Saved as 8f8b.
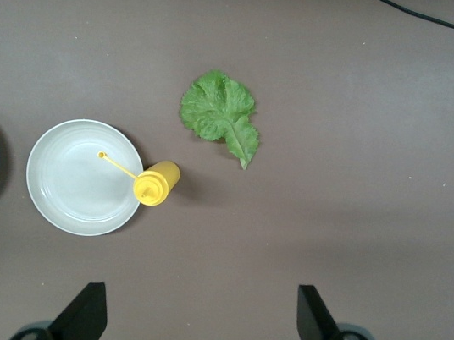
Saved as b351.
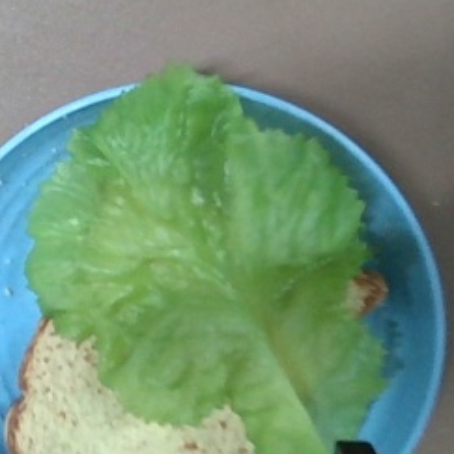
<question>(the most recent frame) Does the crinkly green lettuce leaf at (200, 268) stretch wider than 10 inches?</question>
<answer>no</answer>
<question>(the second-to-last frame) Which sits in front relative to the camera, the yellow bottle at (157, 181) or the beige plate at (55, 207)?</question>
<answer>the yellow bottle</answer>
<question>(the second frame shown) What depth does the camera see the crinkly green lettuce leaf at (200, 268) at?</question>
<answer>9.9 inches</answer>
